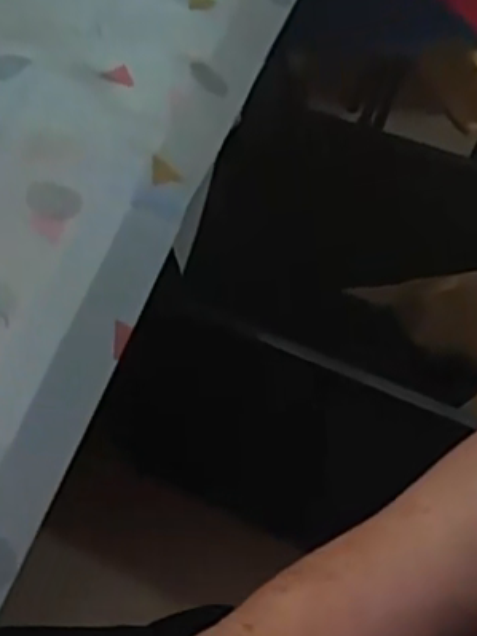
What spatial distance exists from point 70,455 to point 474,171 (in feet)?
2.755

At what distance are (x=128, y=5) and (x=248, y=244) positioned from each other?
0.462 meters

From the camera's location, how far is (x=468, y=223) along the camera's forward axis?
1185 mm

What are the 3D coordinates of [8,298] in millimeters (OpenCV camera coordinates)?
(-119, -10, 458)

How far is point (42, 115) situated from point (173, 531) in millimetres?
582

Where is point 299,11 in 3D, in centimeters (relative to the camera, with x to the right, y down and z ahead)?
(5.4, -28.2, 87.6)

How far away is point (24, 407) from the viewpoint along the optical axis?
0.408 meters

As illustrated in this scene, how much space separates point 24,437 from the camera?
0.400 metres

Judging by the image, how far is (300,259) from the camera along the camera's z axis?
1170 mm

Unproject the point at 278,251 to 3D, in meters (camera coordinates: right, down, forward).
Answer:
(0.049, -0.082, 1.153)

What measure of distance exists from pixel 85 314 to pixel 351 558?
8.21 inches

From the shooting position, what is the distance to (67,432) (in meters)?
0.416

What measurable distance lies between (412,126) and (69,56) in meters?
1.073

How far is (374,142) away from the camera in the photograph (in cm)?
111.0

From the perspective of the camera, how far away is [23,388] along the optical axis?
416mm

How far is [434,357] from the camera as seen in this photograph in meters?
1.138

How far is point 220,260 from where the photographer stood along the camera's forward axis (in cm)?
113.1
